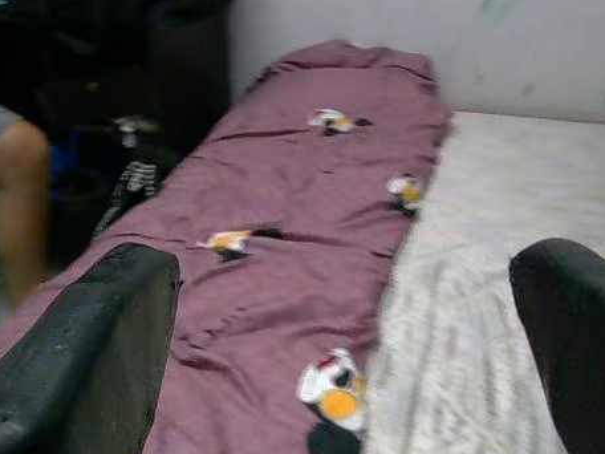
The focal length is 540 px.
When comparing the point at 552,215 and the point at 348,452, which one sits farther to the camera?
the point at 552,215

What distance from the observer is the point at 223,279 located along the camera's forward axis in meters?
0.700

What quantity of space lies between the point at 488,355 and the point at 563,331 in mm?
564

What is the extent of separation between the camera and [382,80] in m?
1.223

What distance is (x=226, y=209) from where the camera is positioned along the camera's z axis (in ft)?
2.836

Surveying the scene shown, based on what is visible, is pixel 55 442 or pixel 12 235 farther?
pixel 12 235

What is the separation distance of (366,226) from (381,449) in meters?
0.371

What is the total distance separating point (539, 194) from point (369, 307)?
0.466 metres

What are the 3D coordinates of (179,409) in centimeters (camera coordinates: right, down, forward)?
(-11.6, 17.3, 51.7)

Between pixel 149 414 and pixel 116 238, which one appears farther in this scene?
pixel 116 238

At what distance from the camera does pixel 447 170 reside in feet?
3.347

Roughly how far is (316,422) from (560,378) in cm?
45.5

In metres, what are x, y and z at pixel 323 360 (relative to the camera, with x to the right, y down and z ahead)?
(0.022, 0.142, 0.575)

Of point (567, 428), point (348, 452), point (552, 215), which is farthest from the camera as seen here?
point (552, 215)

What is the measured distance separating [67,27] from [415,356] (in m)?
0.933

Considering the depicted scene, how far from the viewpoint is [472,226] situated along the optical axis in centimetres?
84.9

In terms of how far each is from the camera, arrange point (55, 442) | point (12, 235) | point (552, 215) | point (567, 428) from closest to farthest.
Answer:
point (55, 442), point (567, 428), point (552, 215), point (12, 235)

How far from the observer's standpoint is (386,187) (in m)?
0.887

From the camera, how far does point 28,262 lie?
1.090 metres

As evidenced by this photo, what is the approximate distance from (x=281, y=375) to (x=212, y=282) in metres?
0.183

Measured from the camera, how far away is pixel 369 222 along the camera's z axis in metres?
0.820

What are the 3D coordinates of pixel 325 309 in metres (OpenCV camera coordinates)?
(0.028, 0.097, 0.630)

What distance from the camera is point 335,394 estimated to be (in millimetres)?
540
